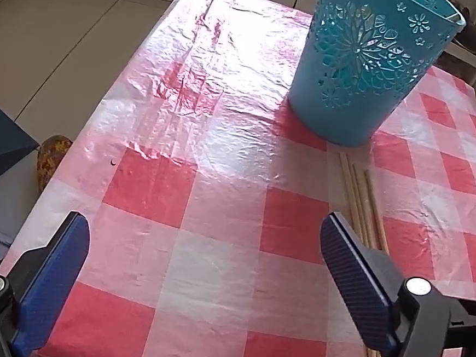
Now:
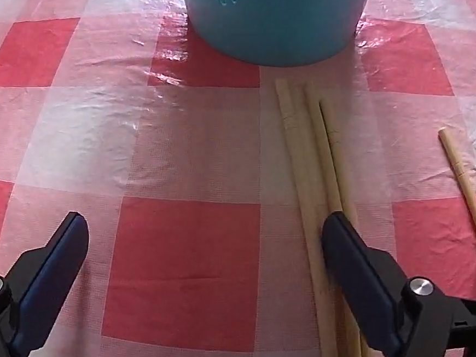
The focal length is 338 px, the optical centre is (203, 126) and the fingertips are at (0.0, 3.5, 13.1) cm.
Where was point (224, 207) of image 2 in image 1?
[312, 200]
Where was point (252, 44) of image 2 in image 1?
[330, 129]
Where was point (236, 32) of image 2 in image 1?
[325, 121]
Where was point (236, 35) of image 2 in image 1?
[324, 123]
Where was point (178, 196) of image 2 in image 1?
[292, 190]
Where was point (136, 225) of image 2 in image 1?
[274, 200]
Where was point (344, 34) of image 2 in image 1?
[369, 135]
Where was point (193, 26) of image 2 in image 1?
[294, 109]
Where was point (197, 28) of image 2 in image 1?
[297, 111]
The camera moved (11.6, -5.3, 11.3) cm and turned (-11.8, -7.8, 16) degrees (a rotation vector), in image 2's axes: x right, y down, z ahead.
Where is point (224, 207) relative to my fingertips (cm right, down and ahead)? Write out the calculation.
In image 1: (312, 200)
Lens distortion: too large to triangulate
Depth by eye ≈ 12.4 cm
Right of the camera = (x - centre x) · depth / focal length = (224 - 203) · 12.4 / 338 = 0.8 cm
Down from the camera = (y - centre y) · depth / focal length = (207 - 126) · 12.4 / 338 = 3.0 cm
Offset = (right, down, depth) - fingertips = (0.8, 3.0, 12.4) - (0.0, 3.5, 13.1) = (0.8, -0.5, -0.7) cm
Between the fingers? yes
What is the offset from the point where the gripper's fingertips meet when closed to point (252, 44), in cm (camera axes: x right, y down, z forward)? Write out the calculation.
In image 1: (330, 129)
Lens distortion: too large to triangulate
Depth by eye ≈ 14.9 cm
Right of the camera = (x - centre x) · depth / focal length = (252 - 203) · 14.9 / 338 = 2.2 cm
Down from the camera = (y - centre y) · depth / focal length = (44 - 126) · 14.9 / 338 = -3.6 cm
Offset = (right, down, depth) - fingertips = (2.2, -3.6, 14.9) - (0.0, 3.5, 13.1) = (2.2, -7.1, 1.8) cm
Between the fingers? no
